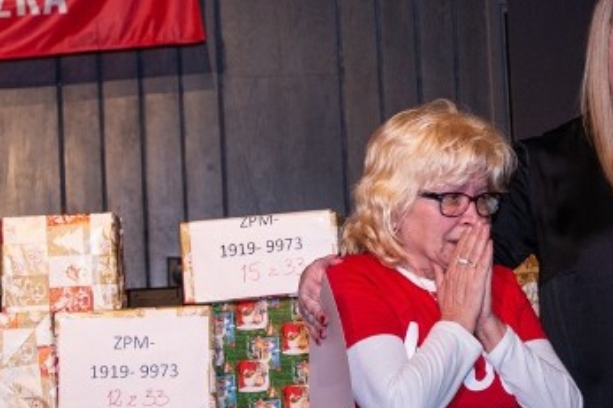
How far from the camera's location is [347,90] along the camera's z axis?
6.54 metres

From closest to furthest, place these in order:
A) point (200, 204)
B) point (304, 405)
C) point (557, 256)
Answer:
point (557, 256), point (304, 405), point (200, 204)

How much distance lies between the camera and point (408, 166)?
2020 millimetres

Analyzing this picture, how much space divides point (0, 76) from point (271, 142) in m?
1.23

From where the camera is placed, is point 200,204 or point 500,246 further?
point 200,204

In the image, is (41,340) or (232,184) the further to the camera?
(232,184)

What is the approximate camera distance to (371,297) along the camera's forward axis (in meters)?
1.98

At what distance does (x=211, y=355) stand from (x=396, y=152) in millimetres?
1063

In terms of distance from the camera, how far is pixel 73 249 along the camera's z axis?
3043 millimetres

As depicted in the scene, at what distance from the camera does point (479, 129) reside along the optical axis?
80.7 inches

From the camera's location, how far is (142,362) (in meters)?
2.96

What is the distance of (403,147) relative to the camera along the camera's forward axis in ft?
6.66

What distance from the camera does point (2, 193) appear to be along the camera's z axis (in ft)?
21.2

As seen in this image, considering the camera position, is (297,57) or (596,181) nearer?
(596,181)

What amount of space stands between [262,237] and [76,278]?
15.4 inches

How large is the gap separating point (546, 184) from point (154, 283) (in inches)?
176

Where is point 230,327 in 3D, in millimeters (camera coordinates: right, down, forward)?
(-157, 257, 3014)

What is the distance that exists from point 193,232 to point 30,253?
335mm

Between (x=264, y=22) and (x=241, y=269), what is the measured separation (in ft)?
12.1

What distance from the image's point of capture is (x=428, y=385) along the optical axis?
1848mm

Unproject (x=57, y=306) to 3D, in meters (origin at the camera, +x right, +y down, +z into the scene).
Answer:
(-0.51, 0.21, 3.03)

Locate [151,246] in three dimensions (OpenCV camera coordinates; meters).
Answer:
(-0.68, 0.19, 6.44)

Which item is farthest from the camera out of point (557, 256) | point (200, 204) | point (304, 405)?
point (200, 204)
